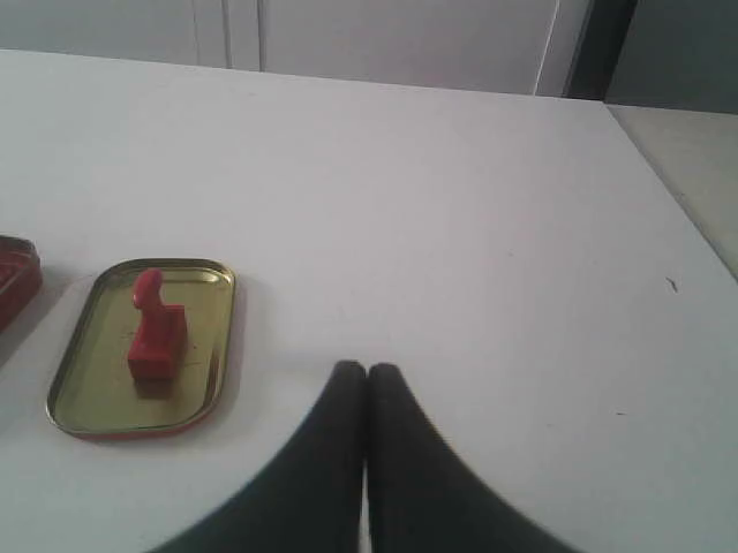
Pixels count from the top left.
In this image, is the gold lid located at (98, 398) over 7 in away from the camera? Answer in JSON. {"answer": true}
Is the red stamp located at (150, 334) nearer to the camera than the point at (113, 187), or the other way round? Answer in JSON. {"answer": "red stamp located at (150, 334)"}
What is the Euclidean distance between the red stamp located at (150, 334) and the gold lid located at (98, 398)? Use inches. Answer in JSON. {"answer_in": 1.6}
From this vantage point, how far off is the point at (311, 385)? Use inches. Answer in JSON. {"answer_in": 12.7}
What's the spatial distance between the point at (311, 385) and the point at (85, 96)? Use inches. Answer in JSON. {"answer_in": 18.5}
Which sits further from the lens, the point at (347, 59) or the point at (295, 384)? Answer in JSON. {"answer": "point at (347, 59)"}
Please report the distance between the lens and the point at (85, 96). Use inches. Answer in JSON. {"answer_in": 24.4}
